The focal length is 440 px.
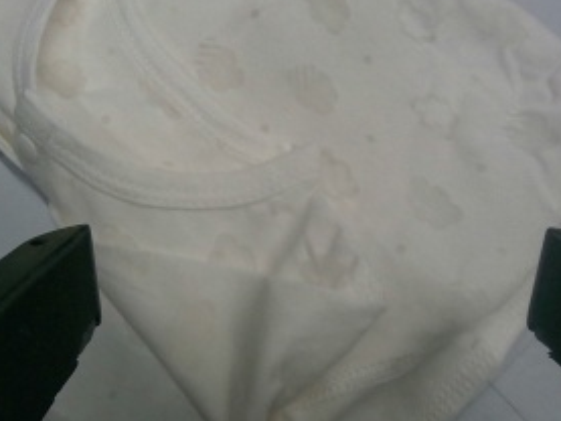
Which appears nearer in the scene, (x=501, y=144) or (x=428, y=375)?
(x=428, y=375)

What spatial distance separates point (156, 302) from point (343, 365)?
0.062 metres

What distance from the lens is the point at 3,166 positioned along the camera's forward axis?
163 millimetres

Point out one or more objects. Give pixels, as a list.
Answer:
- neckline (177, 183)

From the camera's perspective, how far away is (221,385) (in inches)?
5.30

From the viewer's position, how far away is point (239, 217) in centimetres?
14.8

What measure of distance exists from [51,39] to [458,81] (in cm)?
15.3

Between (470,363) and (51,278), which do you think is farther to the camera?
(470,363)

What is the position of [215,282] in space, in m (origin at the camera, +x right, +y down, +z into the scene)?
(-0.021, 0.023, 0.141)

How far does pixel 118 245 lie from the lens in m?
0.143

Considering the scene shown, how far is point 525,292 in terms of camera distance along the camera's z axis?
0.138 meters

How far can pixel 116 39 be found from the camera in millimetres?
164

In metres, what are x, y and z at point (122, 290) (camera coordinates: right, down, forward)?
(-0.051, 0.026, 0.141)

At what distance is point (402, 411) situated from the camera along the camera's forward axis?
12.9 cm

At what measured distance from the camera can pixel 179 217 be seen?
5.79 inches

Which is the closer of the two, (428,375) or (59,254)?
(59,254)

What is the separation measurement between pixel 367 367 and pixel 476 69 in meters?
0.115

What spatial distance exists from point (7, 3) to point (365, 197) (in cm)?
15.9
